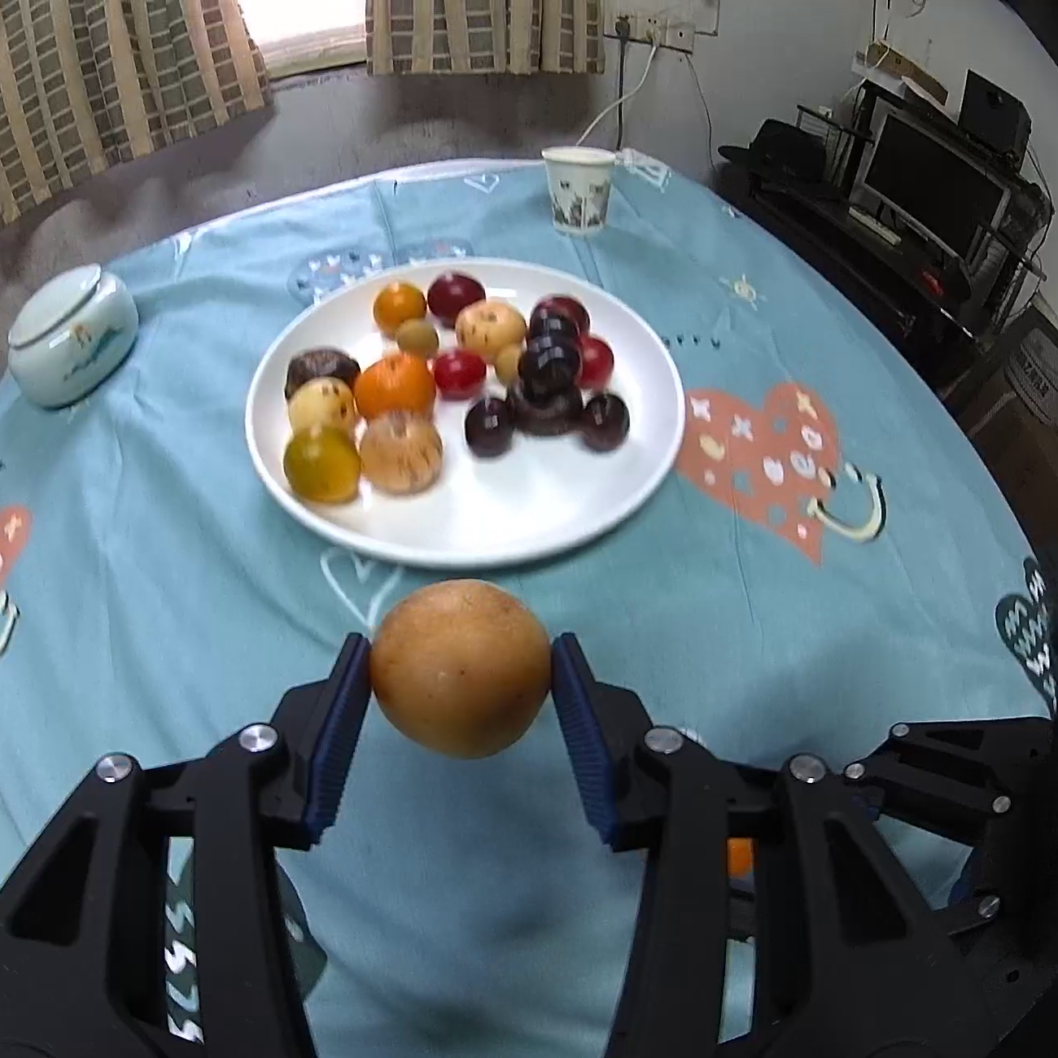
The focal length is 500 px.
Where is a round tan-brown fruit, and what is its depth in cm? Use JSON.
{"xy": [460, 668], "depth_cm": 10.7}
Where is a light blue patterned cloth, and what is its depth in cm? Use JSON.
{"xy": [134, 570], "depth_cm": 24.6}
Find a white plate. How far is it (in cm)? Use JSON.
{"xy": [539, 521], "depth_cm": 24.9}
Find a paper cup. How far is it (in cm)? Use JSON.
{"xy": [578, 190], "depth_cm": 38.3}
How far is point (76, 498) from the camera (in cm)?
27.6
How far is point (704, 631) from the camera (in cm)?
22.1
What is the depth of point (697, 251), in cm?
39.9
